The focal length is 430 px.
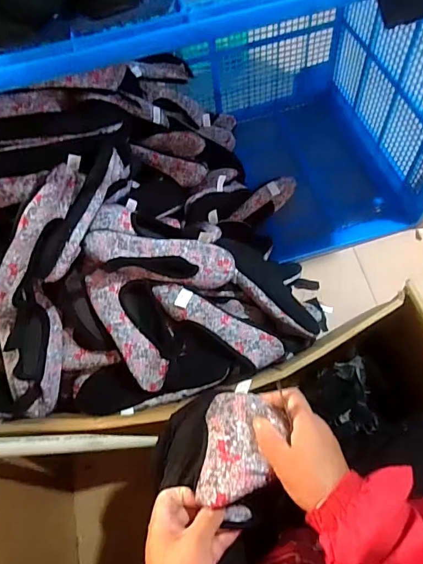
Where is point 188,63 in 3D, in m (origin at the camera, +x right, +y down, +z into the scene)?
(-0.060, -0.565, 1.094)

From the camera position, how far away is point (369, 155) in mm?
1143

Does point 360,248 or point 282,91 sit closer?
point 360,248

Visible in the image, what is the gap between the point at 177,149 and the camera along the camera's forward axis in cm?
101.1

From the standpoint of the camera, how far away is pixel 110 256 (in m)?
0.68

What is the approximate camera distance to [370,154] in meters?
1.14

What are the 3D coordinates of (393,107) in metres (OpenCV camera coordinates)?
(0.447, -0.429, 1.026)

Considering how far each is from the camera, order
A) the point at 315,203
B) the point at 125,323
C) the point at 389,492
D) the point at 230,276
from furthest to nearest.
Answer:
the point at 315,203 → the point at 230,276 → the point at 125,323 → the point at 389,492

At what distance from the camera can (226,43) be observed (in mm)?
1117

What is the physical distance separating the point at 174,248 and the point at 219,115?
0.64 meters

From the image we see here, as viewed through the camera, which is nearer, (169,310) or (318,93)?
(169,310)

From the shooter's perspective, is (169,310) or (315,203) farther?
(315,203)

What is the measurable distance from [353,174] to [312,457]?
3.100 feet

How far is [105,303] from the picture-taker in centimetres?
70.6

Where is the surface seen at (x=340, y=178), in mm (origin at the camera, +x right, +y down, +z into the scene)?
(361, -288, 1175)

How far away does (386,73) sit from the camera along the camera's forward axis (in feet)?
3.31

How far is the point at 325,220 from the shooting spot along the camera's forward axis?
1110 mm

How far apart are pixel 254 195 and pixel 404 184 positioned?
15.20 inches

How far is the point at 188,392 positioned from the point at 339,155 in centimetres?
82.5

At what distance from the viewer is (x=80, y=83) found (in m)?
0.82

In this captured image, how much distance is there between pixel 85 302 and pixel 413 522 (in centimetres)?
57.3

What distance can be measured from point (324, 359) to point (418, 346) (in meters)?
0.22

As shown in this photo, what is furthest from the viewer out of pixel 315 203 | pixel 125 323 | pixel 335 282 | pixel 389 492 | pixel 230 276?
pixel 315 203
